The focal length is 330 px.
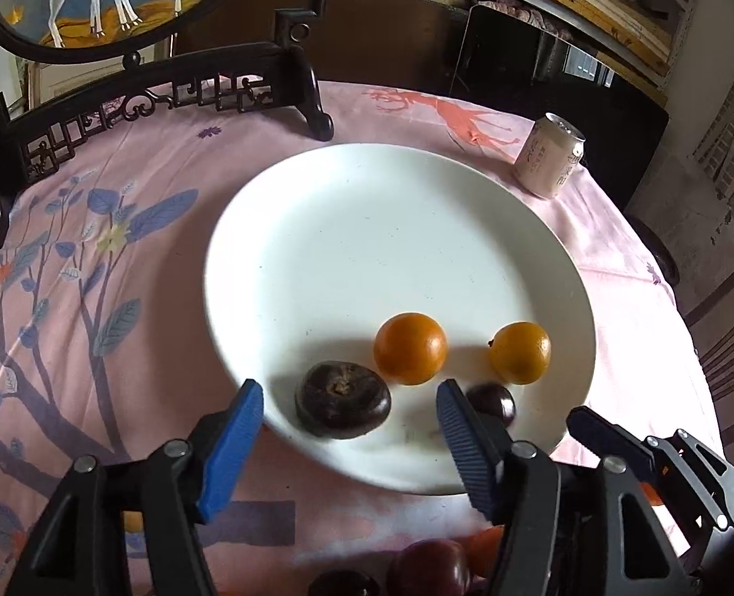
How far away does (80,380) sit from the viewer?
137 millimetres

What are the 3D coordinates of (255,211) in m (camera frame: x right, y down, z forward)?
(-0.070, -0.056, 0.200)

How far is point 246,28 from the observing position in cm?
69.2

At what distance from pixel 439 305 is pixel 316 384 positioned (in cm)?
10.4

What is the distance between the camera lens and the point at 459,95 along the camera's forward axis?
888mm

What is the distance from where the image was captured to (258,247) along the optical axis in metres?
0.198

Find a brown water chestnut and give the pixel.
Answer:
(343, 400)

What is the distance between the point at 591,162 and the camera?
45.39 inches

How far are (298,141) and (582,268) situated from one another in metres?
0.302

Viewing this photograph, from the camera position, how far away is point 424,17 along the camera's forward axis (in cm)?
70.3

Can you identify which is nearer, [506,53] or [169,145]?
[169,145]

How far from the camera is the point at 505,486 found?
0.068m

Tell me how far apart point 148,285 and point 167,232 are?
0.046 meters

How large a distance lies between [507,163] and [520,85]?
7.541 ft

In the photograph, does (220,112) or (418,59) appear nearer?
(220,112)

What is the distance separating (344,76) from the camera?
0.850 metres

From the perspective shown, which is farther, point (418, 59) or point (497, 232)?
point (418, 59)

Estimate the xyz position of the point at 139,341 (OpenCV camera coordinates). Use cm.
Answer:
(-13.0, 2.5, 15.8)
